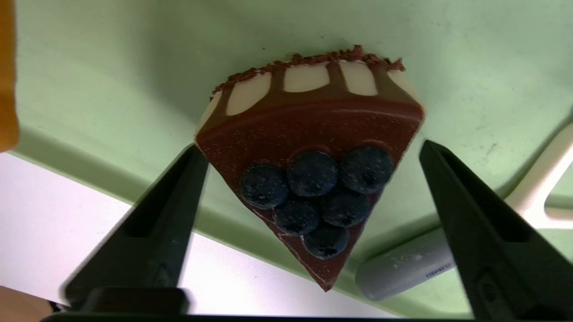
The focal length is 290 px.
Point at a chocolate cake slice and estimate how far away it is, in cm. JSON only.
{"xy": [314, 165], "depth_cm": 8.6}
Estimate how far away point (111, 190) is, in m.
0.14
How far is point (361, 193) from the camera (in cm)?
9.2
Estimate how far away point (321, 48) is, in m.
0.12
